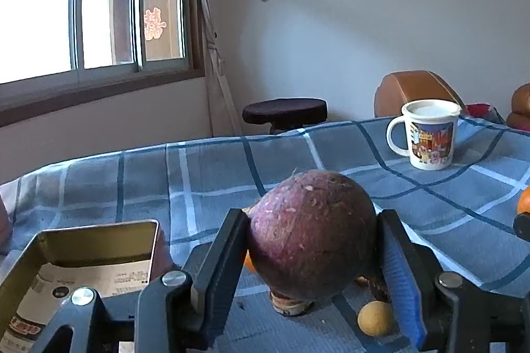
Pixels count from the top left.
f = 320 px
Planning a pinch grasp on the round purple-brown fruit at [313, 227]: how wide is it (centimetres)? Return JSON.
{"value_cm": 4.6}
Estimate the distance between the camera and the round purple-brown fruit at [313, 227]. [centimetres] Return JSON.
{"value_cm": 9.6}
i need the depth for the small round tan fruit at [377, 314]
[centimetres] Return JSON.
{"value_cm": 18.9}
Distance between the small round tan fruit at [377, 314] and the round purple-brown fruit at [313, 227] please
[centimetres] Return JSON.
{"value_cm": 13.9}
